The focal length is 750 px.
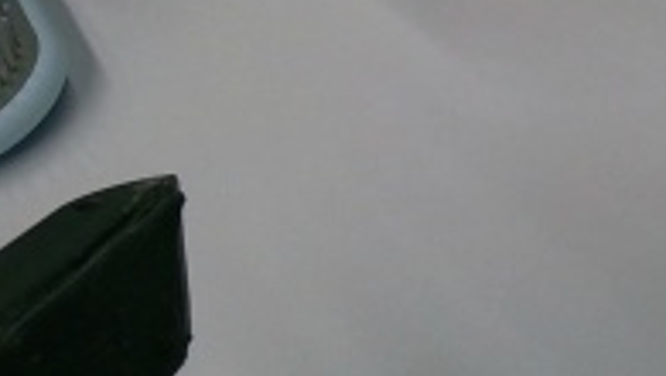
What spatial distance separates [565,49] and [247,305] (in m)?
0.131

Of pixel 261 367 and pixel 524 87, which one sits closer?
pixel 261 367

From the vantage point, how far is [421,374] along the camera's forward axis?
0.185 metres

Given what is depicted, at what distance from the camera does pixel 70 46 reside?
30.4 centimetres

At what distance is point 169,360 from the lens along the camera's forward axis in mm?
90

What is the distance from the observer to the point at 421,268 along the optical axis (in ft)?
0.666

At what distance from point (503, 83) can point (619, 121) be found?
0.041m

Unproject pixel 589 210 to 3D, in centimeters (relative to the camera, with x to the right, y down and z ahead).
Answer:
(7.2, 0.6, 20.0)

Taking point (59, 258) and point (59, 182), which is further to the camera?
point (59, 182)

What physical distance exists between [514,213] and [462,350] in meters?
0.043

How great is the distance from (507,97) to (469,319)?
7.9cm

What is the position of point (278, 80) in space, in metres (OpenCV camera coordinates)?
(-0.018, -0.038, 0.265)

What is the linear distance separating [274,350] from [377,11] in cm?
13.4

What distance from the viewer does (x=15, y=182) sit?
0.864 ft

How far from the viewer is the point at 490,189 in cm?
21.3

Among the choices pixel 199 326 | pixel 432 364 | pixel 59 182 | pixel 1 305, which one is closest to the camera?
pixel 1 305

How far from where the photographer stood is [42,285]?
72mm

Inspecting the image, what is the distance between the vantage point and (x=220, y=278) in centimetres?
21.8

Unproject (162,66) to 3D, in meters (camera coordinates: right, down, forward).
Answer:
(-0.060, -0.044, 0.284)

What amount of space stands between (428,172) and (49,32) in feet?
0.492

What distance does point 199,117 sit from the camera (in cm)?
26.2

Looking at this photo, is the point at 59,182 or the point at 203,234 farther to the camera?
the point at 59,182

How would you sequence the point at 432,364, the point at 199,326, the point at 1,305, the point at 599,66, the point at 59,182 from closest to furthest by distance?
the point at 1,305 → the point at 432,364 → the point at 199,326 → the point at 599,66 → the point at 59,182
